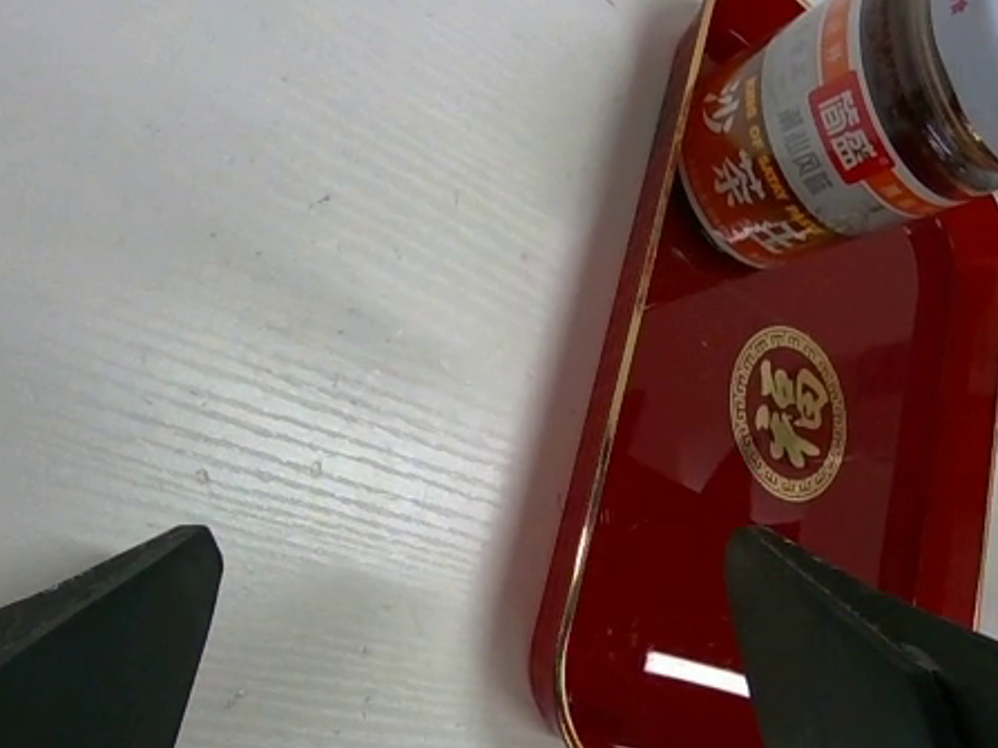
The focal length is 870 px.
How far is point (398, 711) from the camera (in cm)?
19.4
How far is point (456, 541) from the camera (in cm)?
20.7
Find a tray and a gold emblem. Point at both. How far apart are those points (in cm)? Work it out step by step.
Tray: pixel (891, 320), depth ≈ 31.1 cm
Gold emblem: pixel (787, 394), depth ≈ 27.6 cm
Offset across the image ≈ 5.8 cm
Depth offset = 31.1 - 27.6 = 3.5 cm
Straight-line distance = √(offset across the image² + depth offset²) = √(5.8² + 3.5²) = 6.8 cm
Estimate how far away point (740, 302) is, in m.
0.268
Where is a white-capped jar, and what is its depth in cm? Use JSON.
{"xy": [961, 70], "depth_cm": 18.3}
